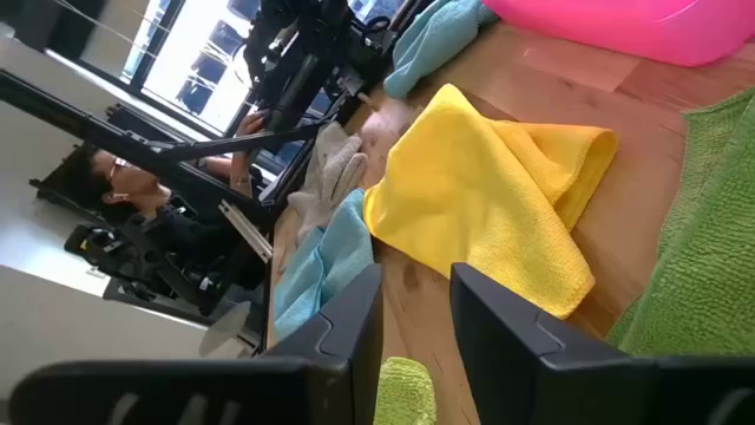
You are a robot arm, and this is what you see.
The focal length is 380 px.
the yellow towel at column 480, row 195 lateral position vs fingertips ... right: 62 millimeters
end effector tip to the cloth at column 690, row 316 distance ... 114 millimeters
the yellow towel forward distance from tips along the gripper's pointing direction ... 173 millimeters
